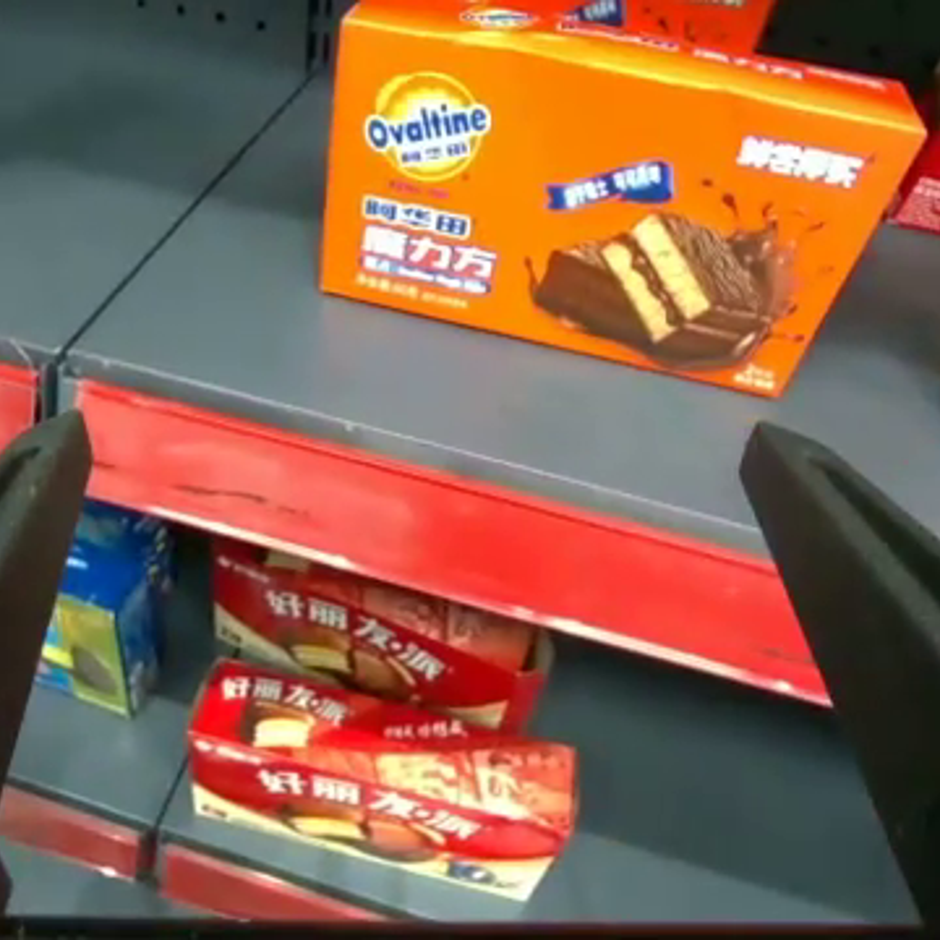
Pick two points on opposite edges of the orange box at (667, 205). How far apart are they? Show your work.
True size ≈ 17.7 cm
Opposite edges: (333, 139), (863, 245)
Size in the image = √((863 - 333)² + (245 - 139)²) = 540 px
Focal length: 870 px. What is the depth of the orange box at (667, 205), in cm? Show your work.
Distance from the camera = focal length × true size / size in the image = 870 × 17.7 / 540 = 28.5 cm
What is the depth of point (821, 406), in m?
0.33
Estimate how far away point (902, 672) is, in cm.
8.9
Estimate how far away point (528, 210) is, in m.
0.29
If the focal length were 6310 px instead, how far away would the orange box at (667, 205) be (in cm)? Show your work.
Distance from the camera = focal length × true size / size in the image = 6310 × 17.7 / 540 = 206.8 cm
